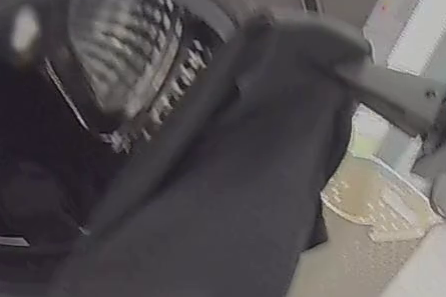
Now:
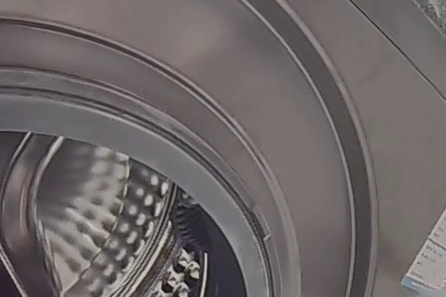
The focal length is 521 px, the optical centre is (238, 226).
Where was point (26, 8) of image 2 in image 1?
out of view
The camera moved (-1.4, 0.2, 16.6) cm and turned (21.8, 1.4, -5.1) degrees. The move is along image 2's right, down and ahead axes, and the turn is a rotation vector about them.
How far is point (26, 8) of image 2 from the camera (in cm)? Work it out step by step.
In image 1: out of view, so can't triangulate
Estimated depth ≈ 17.1 cm
